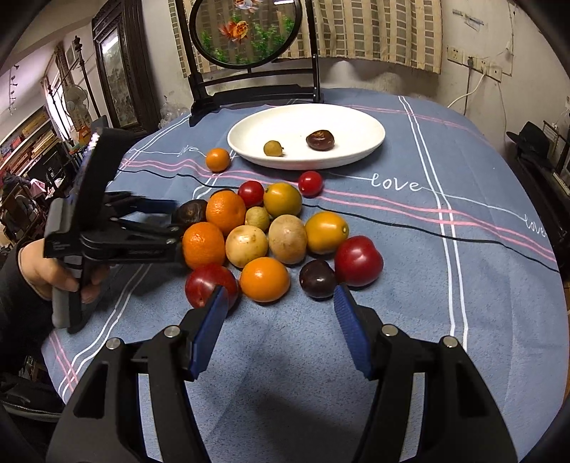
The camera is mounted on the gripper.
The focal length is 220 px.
(1) Is the orange fruit located at (264, 280) small enough across to fit a 6.9 centimetres opening? Write 1 for yes and 0 for no.
Solution: 1
(2) How wide should I open the fingers to get around the dark plum? A rough figure will do. Say it as you would aloud.
Solution: three centimetres
(3) In this picture, how far from the camera is the white oval plate? A rough figure will do. Say it as you would aloud.
Solution: thirty-five centimetres
(4) Please estimate how far the white oval plate located at (242, 142) lies from the red cherry tomato located at (310, 183). A rough figure will do. Say it as you would aloud.
Solution: seventeen centimetres
(5) Depth check: which is nearer the camera, the small tan fruit located at (273, 147) or the orange fruit located at (264, 280)?
Solution: the orange fruit
